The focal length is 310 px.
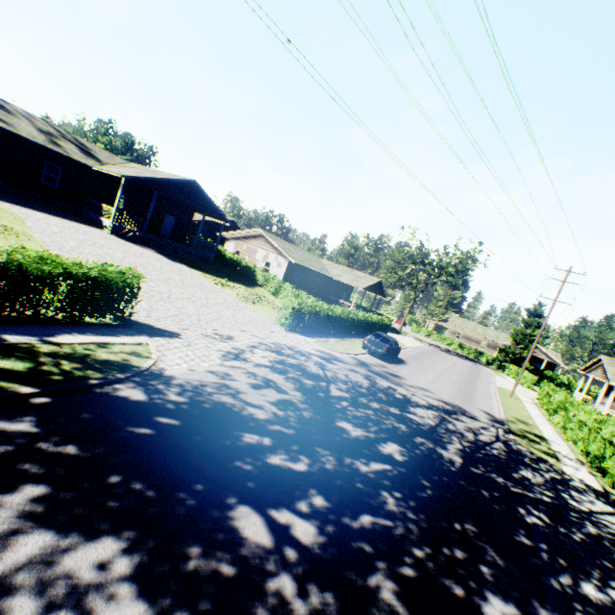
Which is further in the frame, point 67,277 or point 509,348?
point 509,348

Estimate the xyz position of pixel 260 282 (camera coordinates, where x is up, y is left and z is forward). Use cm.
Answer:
(256, 488, 3219)

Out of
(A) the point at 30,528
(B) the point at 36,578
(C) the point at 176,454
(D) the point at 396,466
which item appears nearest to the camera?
(B) the point at 36,578

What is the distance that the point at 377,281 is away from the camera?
43.3 m

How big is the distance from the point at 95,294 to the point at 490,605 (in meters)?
11.5

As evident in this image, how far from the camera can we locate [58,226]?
18750 mm

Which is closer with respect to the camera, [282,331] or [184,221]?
[282,331]

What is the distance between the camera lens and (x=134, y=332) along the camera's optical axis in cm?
1004

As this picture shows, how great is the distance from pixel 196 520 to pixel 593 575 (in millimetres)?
8404

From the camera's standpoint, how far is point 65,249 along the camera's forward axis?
15312 mm

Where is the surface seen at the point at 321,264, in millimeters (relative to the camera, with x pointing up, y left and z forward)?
(6171, -2011, 44375)

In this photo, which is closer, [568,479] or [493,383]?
[568,479]

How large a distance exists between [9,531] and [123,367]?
14.6 feet

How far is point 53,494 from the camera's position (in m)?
4.05

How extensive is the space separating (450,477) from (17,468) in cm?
937

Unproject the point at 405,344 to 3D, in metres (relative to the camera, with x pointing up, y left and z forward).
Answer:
(-4.48, -11.92, 37.22)

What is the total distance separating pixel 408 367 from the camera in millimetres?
22875

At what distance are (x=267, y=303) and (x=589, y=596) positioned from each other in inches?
830

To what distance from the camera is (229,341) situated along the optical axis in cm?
1287

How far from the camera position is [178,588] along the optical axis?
11.6 ft

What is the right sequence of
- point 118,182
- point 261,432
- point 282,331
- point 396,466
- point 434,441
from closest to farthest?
point 261,432 → point 396,466 → point 434,441 → point 282,331 → point 118,182

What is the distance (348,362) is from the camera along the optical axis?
56.4 ft

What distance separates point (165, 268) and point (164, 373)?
14397 mm
